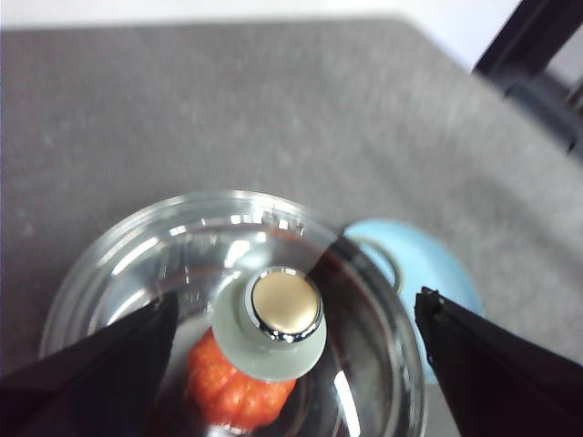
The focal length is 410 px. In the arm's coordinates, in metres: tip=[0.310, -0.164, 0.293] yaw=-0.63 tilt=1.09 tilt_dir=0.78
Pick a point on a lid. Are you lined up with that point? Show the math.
Lid: pixel (238, 301)
Spot straight below the gripper: below the image
Gap right in the image: about -0.007 m
Gap up in the image: about 0.050 m
Image right, in the arm's axes = (cos(yaw), sin(yaw)) = (cos(-0.63), sin(-0.63)) = (0.808, -0.589)
Image up, in the arm's axes = (-sin(yaw), cos(yaw)) = (0.589, 0.808)
Move = gap right * image right + gap up * image up = -0.007 * (0.808, -0.589) + 0.050 * (0.589, 0.808) = (0.024, 0.045) m
New position = tip + move = (0.310, -0.164) + (0.024, 0.045) = (0.334, -0.119) m
Distance to move = sqrt(0.024^2 + 0.045^2) = 0.051 m
Lined up (within 0.02 m)? 0.051 >= 0.02, so no
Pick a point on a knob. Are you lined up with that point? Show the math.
Knob: pixel (284, 320)
Spot straight below the gripper: below the image
Gap right in the image: about 0.017 m
Gap up in the image: about 0.036 m
Image right, in the arm's axes = (cos(yaw), sin(yaw)) = (cos(-0.63), sin(-0.63)) = (0.808, -0.589)
Image up, in the arm's axes = (-sin(yaw), cos(yaw)) = (0.589, 0.808)
Move = gap right * image right + gap up * image up = 0.017 * (0.808, -0.589) + 0.036 * (0.589, 0.808) = (0.035, 0.019) m
New position = tip + move = (0.310, -0.164) + (0.035, 0.019) = (0.345, -0.145) m
Distance to move = sqrt(0.035^2 + 0.019^2) = 0.040 m
Lined up (within 0.02 m)? 0.040 >= 0.02, so no
